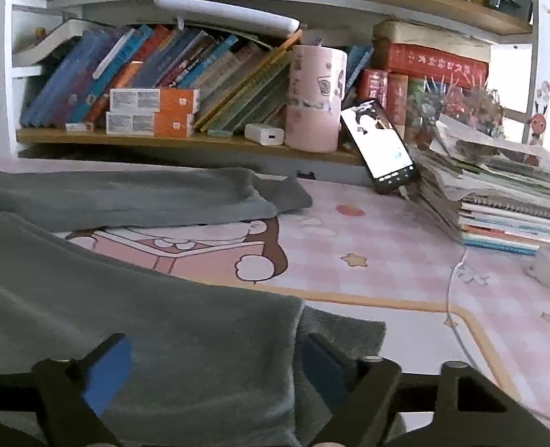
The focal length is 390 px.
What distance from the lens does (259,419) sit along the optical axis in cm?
15.8

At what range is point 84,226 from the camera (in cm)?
33.9

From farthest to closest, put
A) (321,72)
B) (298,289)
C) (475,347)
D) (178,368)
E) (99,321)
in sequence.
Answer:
(321,72) → (298,289) → (475,347) → (99,321) → (178,368)

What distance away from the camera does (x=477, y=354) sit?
0.773 ft

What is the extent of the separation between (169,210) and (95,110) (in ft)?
1.28

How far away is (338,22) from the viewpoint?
680mm

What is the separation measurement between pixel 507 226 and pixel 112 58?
0.66m

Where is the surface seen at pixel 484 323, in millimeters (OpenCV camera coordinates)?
(172, 76, 273)

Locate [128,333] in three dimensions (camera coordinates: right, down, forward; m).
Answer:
(-0.085, 0.064, 0.209)

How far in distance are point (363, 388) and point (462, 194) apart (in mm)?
377

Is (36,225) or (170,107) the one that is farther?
(170,107)

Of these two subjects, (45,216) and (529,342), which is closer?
(529,342)

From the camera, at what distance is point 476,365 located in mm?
224

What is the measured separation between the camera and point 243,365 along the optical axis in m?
0.19

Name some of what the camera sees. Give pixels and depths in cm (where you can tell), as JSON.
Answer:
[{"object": "sweater", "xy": [62, 297], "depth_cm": 22.8}, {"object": "phone", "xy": [381, 147], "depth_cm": 58.3}, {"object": "bookshelf", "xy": [207, 141], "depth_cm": 59.5}, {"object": "ribbed hem", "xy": [337, 334]}]

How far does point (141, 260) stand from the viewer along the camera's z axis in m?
0.31

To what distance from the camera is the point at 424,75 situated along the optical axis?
609 millimetres

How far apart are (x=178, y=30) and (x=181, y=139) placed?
0.20 meters
